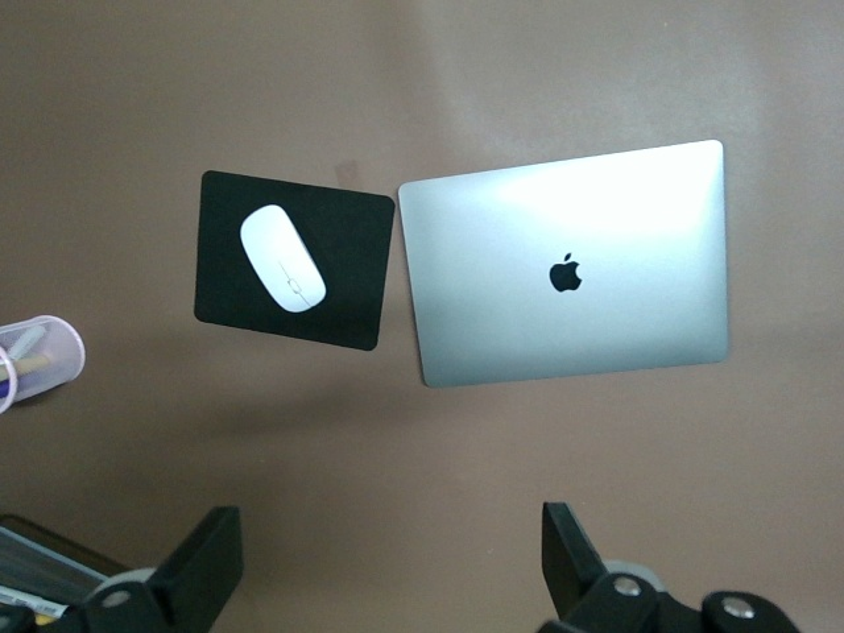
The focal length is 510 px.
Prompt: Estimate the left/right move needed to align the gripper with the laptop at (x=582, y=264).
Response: About 16.1 centimeters to the right, I think.

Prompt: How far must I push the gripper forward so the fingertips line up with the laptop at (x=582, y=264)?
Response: 34.1 centimeters ahead.

